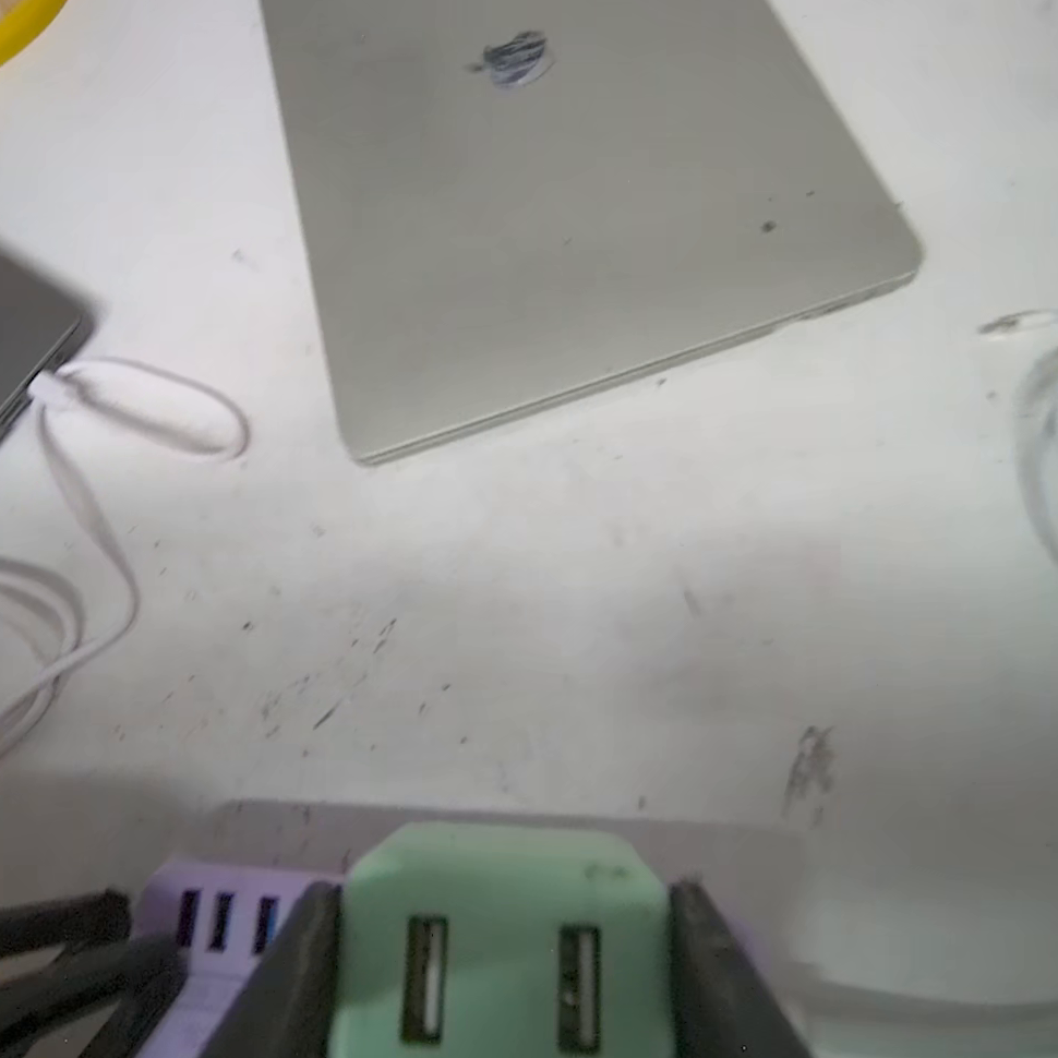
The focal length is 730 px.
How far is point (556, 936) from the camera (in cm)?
8.3
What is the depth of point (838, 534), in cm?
23.6
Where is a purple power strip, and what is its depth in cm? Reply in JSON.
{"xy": [219, 909], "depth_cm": 19.2}
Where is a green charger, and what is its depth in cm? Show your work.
Pixel: (503, 1009)
Edge pixels: (339, 961), (668, 982)
Size in pixels = sqrt((668 - 339)^2 + (982 - 961)^2) = 330 px
Actual size: about 3.7 cm
Distance from the camera = focal length * actual size / size in pixels = 730 * 3.7 / 330 = 8.2 cm
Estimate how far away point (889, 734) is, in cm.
21.2
